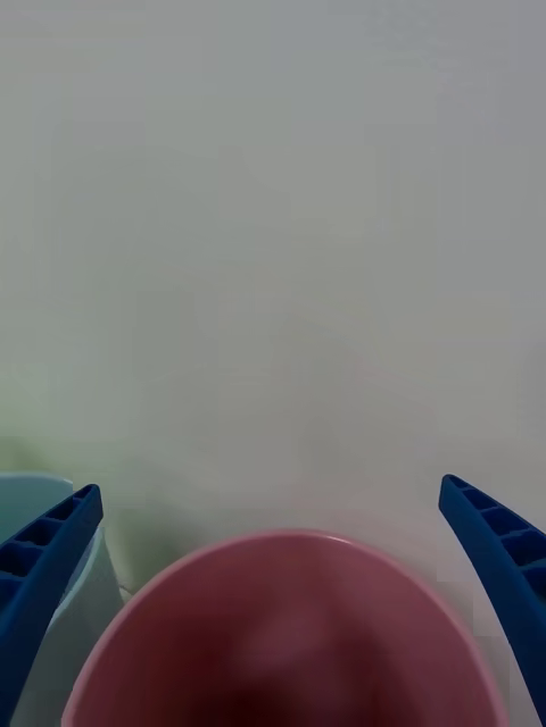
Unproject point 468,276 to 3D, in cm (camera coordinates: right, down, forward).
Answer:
(7.9, -3.6, 17.7)

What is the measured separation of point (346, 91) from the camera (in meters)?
0.171

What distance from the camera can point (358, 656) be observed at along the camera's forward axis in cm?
25.2

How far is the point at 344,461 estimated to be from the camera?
0.775 ft

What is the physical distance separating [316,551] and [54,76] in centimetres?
28.6

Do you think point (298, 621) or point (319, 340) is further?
point (298, 621)

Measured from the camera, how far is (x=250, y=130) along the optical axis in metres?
0.191

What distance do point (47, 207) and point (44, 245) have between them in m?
0.026

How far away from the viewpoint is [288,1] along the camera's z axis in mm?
169

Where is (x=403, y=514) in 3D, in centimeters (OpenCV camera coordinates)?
(7.1, 7.7, 23.3)

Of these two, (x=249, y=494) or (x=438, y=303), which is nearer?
(x=438, y=303)

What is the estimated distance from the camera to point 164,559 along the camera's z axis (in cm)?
36.9

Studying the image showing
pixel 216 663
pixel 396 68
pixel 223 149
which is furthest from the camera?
pixel 216 663

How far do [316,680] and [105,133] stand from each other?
331 millimetres

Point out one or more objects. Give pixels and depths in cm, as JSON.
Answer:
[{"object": "pink bin", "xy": [279, 637], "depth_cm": 26.4}]

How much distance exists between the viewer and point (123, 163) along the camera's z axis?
0.743ft

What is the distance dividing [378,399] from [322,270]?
0.216 ft

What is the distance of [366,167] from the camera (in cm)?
17.8
